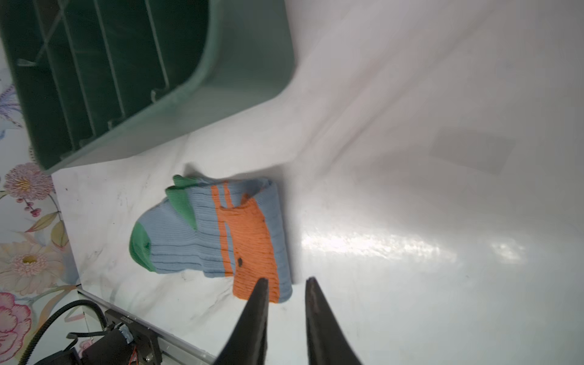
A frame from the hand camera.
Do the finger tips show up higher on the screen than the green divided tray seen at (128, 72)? no
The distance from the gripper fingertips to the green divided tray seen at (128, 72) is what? ~6.6 in
